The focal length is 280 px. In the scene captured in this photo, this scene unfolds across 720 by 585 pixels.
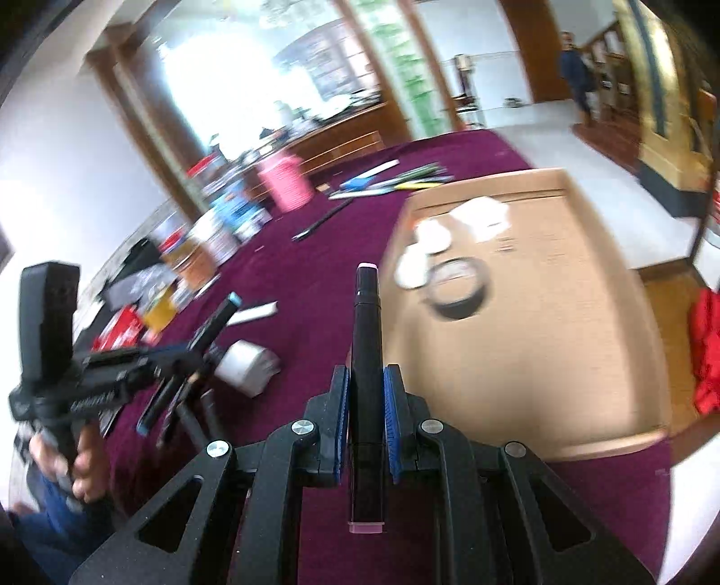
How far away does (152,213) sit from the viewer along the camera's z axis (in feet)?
4.77

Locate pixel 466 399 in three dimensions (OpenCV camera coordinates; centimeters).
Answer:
(7.5, 6.8, 17.9)

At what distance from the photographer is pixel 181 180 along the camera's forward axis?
4.806ft

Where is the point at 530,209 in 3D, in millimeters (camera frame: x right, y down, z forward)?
(203, -113, 274)

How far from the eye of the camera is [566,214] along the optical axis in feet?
0.79

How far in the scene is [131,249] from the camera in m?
1.28

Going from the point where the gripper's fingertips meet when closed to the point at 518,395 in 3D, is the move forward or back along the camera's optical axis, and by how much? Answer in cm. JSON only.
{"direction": "forward", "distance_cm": 3.2}

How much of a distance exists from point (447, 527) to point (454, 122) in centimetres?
142.0

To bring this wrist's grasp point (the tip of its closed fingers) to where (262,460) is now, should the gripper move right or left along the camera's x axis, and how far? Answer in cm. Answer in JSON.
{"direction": "left", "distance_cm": 2.8}

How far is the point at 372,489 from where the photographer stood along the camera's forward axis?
0.293ft

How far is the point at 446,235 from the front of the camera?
0.930 feet

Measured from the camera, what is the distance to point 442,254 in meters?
0.29

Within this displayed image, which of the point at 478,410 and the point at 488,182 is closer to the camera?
the point at 478,410

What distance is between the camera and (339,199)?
1.793 ft

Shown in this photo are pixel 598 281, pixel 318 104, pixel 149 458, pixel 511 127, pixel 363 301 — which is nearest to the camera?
pixel 363 301

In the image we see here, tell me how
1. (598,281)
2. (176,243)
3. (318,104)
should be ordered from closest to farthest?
(598,281) → (176,243) → (318,104)

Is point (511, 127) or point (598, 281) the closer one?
point (598, 281)

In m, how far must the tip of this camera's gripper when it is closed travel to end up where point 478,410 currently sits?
0.10

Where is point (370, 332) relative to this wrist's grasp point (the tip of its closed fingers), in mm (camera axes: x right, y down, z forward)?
(3, -22, 10)

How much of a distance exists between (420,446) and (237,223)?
661 mm

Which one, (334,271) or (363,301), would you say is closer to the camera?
(363,301)

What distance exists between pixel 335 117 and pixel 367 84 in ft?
0.82

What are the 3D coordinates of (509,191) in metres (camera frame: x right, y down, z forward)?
(0.181, -0.138, 0.285)

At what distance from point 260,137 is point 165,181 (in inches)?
30.33

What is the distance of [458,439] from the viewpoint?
7.1 centimetres

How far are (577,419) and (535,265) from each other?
0.488 ft

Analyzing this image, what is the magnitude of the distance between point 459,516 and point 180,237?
618 millimetres
